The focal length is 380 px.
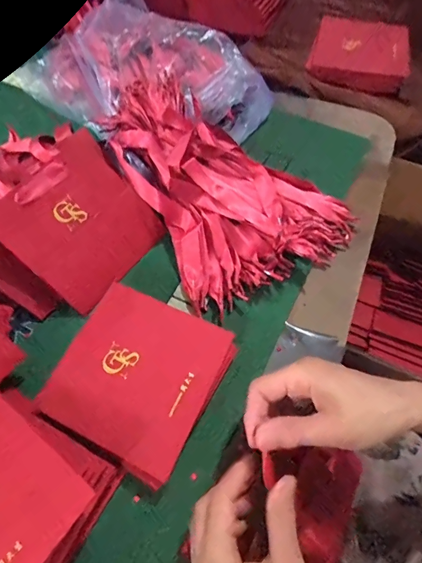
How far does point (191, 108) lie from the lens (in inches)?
19.69

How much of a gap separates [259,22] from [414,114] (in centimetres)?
27.8

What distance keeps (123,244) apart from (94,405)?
0.181 meters

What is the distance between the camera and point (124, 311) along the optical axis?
0.377 m

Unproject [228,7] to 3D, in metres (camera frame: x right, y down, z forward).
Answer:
(0.027, -0.437, 0.602)

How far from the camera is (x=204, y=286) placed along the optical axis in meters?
0.410

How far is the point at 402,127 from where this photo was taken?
595 mm

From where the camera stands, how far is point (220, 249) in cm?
41.7

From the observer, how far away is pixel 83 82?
55.7cm

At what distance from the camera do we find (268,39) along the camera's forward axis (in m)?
0.607

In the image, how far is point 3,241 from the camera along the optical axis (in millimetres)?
374

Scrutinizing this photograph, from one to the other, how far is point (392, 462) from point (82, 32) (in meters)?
0.713

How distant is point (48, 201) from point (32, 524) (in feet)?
0.949

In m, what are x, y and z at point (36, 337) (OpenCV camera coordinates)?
(-0.185, 0.060, 0.399)

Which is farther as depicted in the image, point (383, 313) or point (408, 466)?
point (383, 313)

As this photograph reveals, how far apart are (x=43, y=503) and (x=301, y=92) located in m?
0.594

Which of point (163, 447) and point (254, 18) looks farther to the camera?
point (254, 18)

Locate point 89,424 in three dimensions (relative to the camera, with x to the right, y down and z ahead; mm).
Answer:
(-106, 124, 327)

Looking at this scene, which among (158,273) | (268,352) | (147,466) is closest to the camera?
(147,466)

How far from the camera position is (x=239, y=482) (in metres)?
0.279

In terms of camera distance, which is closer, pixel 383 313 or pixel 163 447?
pixel 163 447

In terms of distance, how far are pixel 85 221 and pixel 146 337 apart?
149 millimetres

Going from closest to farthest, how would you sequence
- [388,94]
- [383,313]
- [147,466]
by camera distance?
[147,466] < [388,94] < [383,313]
